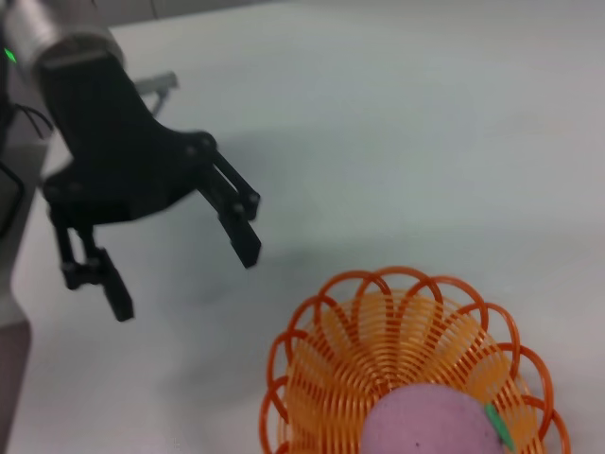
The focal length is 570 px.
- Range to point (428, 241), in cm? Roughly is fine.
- Point (428, 241) sits about 37cm away.
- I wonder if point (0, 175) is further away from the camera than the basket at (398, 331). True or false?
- True.
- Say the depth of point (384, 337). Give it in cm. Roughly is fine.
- Somewhere near 31cm.
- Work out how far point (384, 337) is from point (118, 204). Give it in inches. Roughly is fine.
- Roughly 6in in a straight line.
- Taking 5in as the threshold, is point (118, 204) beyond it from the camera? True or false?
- True.
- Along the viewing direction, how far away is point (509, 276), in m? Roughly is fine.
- Maybe 0.35m.
